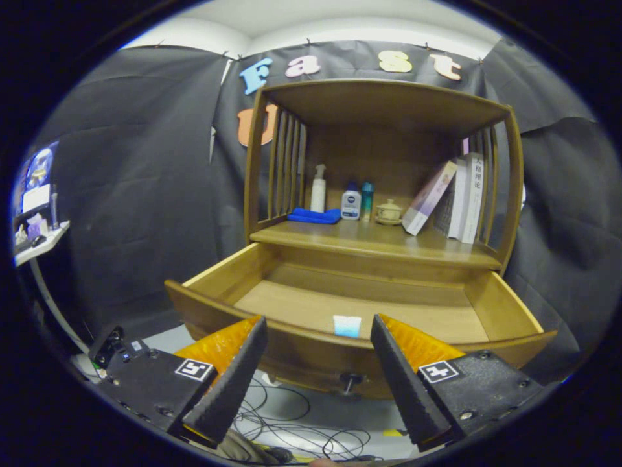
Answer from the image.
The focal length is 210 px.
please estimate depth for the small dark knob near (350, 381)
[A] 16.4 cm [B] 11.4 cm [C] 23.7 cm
[A] 16.4 cm
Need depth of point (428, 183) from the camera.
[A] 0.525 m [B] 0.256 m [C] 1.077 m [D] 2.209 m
[A] 0.525 m
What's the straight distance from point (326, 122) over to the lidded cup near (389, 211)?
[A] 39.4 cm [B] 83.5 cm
[A] 39.4 cm
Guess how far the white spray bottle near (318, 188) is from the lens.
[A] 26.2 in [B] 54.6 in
[A] 26.2 in
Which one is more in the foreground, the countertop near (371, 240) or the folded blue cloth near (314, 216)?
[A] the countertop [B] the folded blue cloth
[A] the countertop
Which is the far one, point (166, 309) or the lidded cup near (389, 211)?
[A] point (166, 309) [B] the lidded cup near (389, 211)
[A] point (166, 309)
